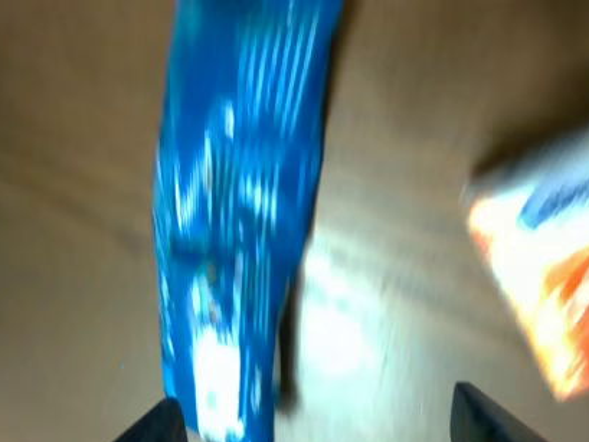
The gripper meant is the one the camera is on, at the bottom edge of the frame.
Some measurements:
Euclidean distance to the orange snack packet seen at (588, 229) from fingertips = 3.8 in
